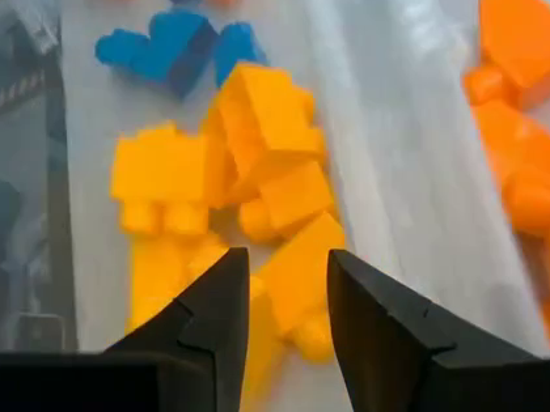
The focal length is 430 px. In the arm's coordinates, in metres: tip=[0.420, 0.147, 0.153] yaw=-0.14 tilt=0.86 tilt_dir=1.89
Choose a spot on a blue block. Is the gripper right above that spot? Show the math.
Blue block: pixel (237, 47)
Where the gripper would land: (393, 321)
Offset right in the picture ≈ -0.080 m
Offset up in the picture ≈ 0.193 m
Picture right, in the arm's axes = (cos(yaw), sin(yaw)) = (cos(-0.14), sin(-0.14)) = (0.990, -0.140)
Picture up, in the arm's axes = (-sin(yaw), cos(yaw)) = (0.140, 0.990)
Move = offset right × picture right + offset up × picture up = -0.080 × (0.990, -0.140) + 0.193 × (0.140, 0.990) = (-0.052, 0.202) m
Target = tip + move = (0.420, 0.147) + (-0.052, 0.202) = (0.368, 0.349) m
Length of the move = √((-0.052)² + 0.202²) = 0.209 m
Lined up (within 0.02 m)? 0.209 ≥ 0.02, so no
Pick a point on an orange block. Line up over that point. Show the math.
Orange block: pixel (536, 49)
Where the gripper would land: (393, 321)
Offset right in the picture ≈ 0.093 m
Offset up in the picture ≈ 0.126 m
Picture right, in the arm's axes = (cos(yaw), sin(yaw)) = (cos(-0.14), sin(-0.14)) = (0.990, -0.140)
Picture up, in the arm's axes = (-sin(yaw), cos(yaw)) = (0.140, 0.990)
Move = offset right × picture right + offset up × picture up = 0.093 × (0.990, -0.140) + 0.126 × (0.140, 0.990) = (0.110, 0.112) m
Target = tip + move = (0.420, 0.147) + (0.110, 0.112) = (0.530, 0.259) m
Length of the move = √(0.110² + 0.112²) = 0.157 m
Already lined up (within 0.02 m)? 0.157 ≥ 0.02, so no
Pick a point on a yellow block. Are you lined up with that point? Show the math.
Yellow block: pixel (297, 198)
Where the gripper would land: (393, 321)
Offset right in the picture ≈ -0.036 m
Offset up in the picture ≈ 0.064 m
Picture right, in the arm's axes = (cos(yaw), sin(yaw)) = (cos(-0.14), sin(-0.14)) = (0.990, -0.140)
Picture up, in the arm's axes = (-sin(yaw), cos(yaw)) = (0.140, 0.990)
Move = offset right × picture right + offset up × picture up = -0.036 × (0.990, -0.140) + 0.064 × (0.140, 0.990) = (-0.027, 0.068) m
Target = tip + move = (0.420, 0.147) + (-0.027, 0.068) = (0.393, 0.215) m
Length of the move = √((-0.027)² + 0.068²) = 0.073 m
Lined up (within 0.02 m)? 0.073 ≥ 0.02, so no
